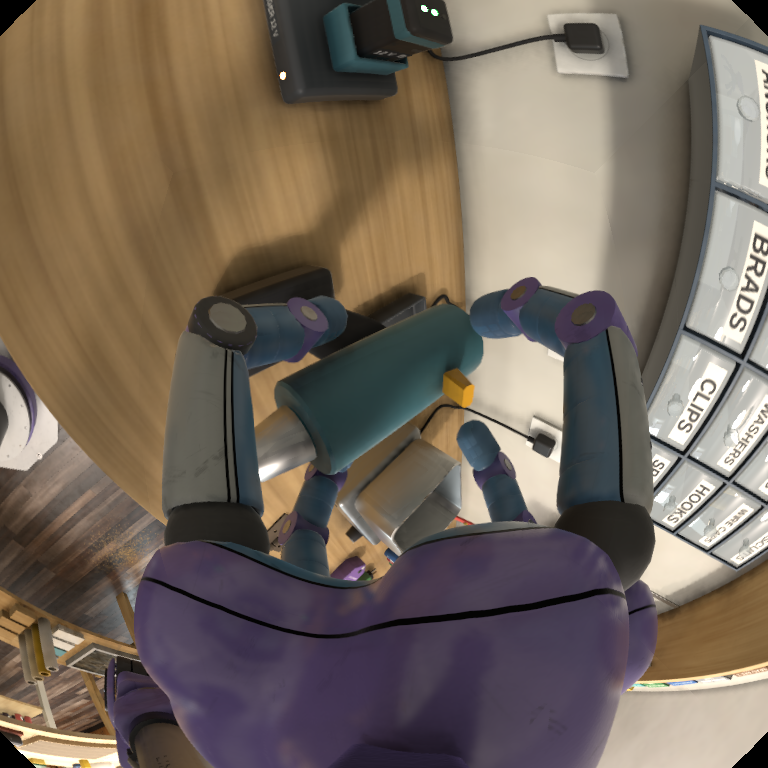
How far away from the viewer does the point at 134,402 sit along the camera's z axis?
20.9 cm

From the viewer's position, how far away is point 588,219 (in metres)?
0.284

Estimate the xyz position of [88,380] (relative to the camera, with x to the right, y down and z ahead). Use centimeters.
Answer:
(-23.8, -0.3, 17.1)

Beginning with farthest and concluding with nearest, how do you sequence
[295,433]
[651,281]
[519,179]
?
[519,179] → [651,281] → [295,433]

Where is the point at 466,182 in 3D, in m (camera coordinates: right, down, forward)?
(0.119, -0.290, 0.374)

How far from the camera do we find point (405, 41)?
130mm

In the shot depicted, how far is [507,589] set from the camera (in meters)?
0.024

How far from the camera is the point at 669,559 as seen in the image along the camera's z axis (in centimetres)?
39.1

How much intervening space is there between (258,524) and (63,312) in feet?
0.796

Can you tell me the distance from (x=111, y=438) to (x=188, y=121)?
0.891 feet

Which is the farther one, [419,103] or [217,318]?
[419,103]

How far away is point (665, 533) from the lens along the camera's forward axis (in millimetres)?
385

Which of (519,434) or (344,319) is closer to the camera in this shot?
(344,319)

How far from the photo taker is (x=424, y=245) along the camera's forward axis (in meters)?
0.386

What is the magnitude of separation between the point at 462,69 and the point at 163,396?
52.0 cm

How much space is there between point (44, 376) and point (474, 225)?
536 mm

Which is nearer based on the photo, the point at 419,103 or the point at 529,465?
the point at 419,103

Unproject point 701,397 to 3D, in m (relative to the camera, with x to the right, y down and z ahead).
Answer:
(0.260, 0.011, 0.161)

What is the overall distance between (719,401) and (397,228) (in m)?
0.380

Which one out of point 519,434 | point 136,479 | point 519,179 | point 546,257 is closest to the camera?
point 136,479

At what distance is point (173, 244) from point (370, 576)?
0.764 meters

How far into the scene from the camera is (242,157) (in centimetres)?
19.1

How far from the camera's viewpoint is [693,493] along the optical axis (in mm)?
192
